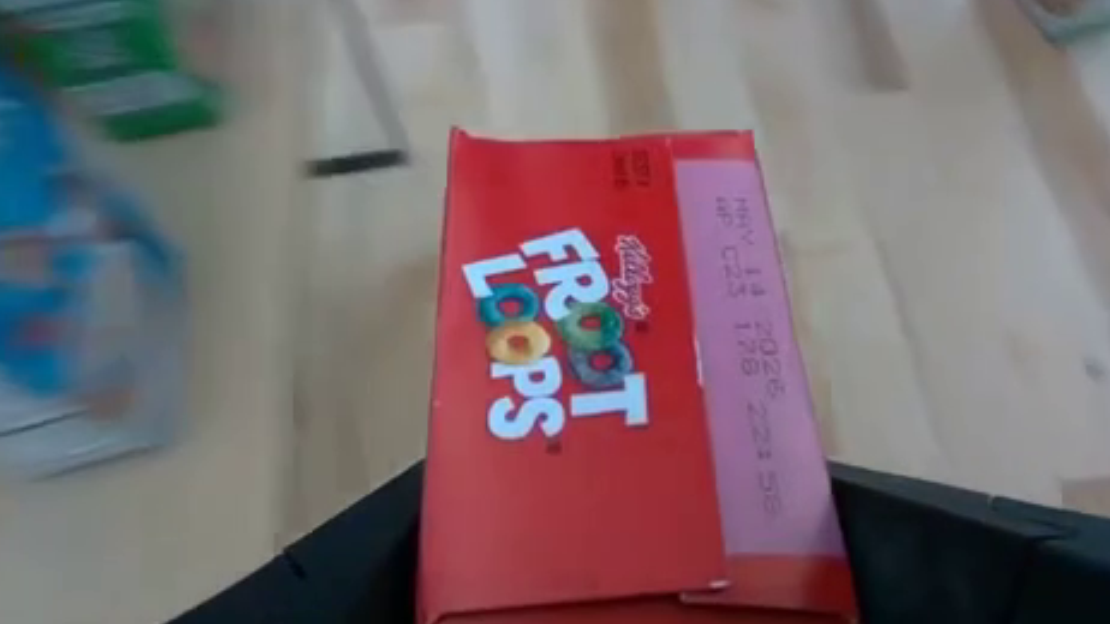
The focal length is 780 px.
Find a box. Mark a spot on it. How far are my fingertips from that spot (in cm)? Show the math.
Where the fingertips would meet: at (604, 494), depth ~ 11.0 cm
Box: at (637, 594), depth ~ 7.2 cm
Forward = object depth - fingertip depth = 7.2 - 11.0 = -3.8 cm
Right of the fingertips ~ 0.0 cm
Down from the fingertips ~ 0.3 cm
Total distance = sqrt(forward**2 + right**2 + down**2) = sqrt((-3.8)**2 + 0.0**2 + 0.3**2) = 3.8 cm
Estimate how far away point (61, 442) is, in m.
0.207
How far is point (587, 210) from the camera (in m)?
0.095
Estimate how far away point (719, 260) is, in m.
0.092
